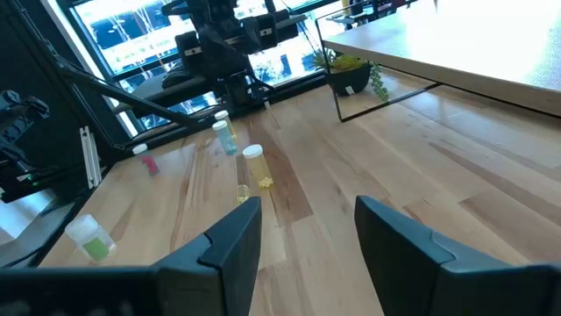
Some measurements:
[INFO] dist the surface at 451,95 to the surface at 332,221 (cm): 33.7
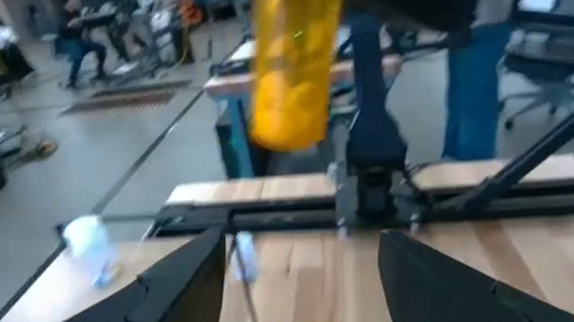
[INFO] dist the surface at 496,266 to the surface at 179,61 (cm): 587.0
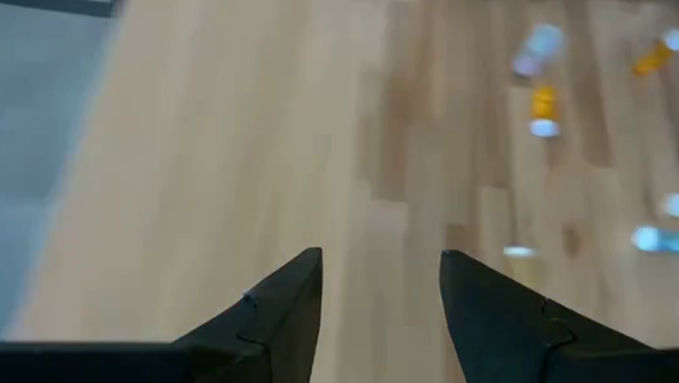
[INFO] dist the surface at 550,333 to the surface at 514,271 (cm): 39.2
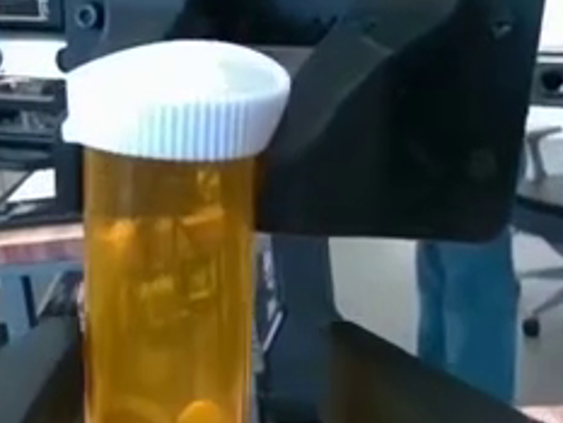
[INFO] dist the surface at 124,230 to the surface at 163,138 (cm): 1.4
